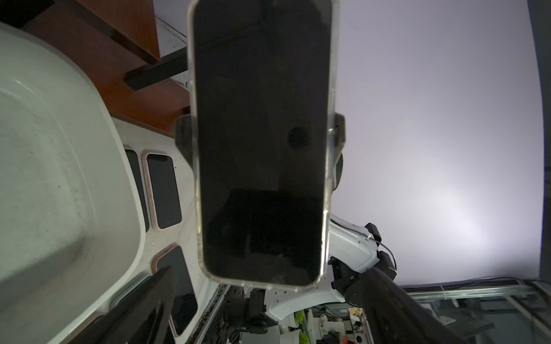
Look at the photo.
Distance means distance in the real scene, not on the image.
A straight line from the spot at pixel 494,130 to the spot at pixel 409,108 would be 23.4 centimeters long.
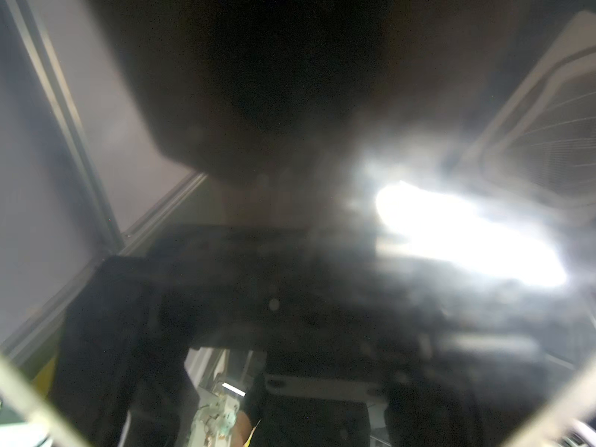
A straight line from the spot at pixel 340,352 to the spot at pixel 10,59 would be 22.2 centimeters long.
